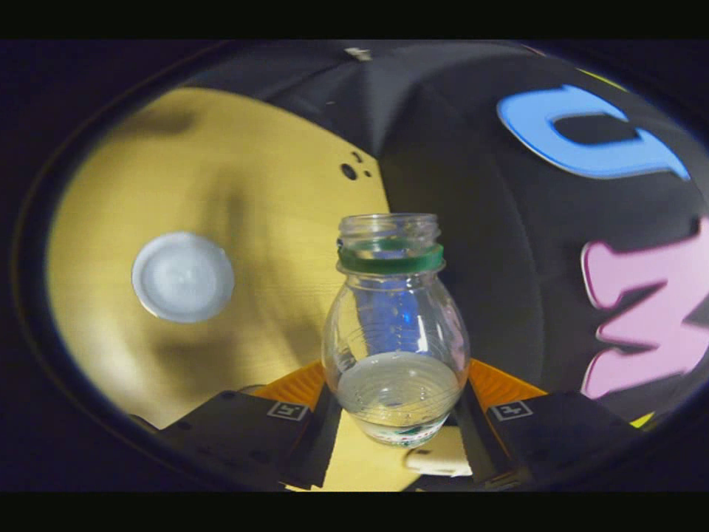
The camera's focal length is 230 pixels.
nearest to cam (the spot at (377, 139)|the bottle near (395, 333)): The bottle near (395, 333).
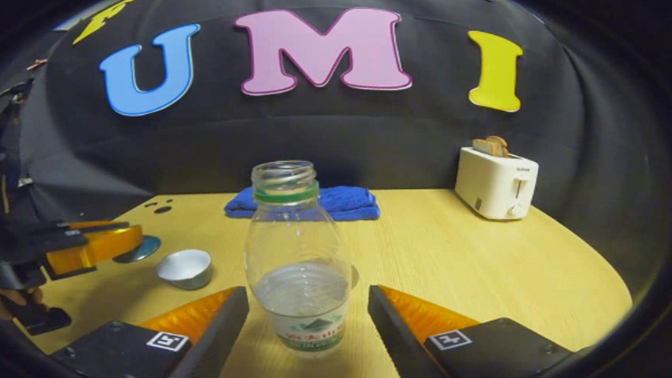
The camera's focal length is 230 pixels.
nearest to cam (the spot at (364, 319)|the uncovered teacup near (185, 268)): The spot at (364, 319).
